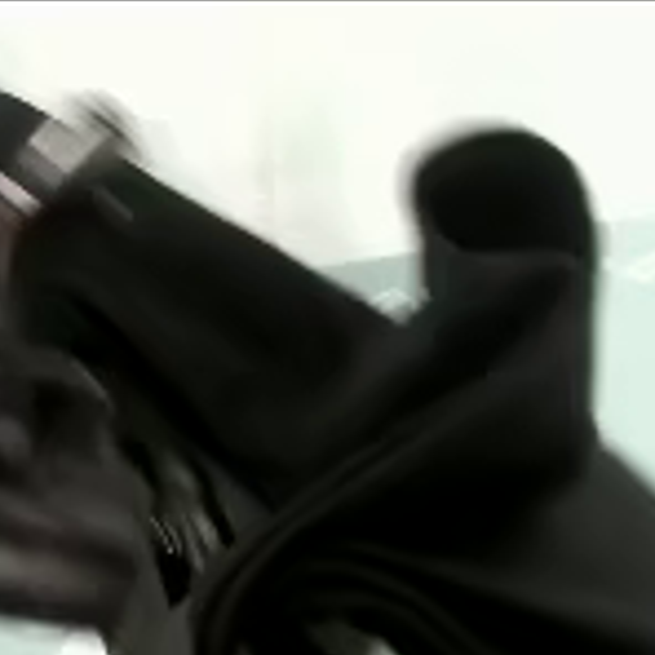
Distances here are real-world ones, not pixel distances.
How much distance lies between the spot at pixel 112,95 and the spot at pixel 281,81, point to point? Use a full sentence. The direct distance between the spot at pixel 112,95 and the spot at pixel 281,81 works out to 83 millimetres.
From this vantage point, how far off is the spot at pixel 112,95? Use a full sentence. From the lens, the spot at pixel 112,95 is about 479 millimetres away.
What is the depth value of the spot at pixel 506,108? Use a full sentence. In camera coordinates, the spot at pixel 506,108 has a depth of 423 millimetres.
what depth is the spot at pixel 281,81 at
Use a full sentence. The estimated depth of the spot at pixel 281,81 from the camera is 454 millimetres.
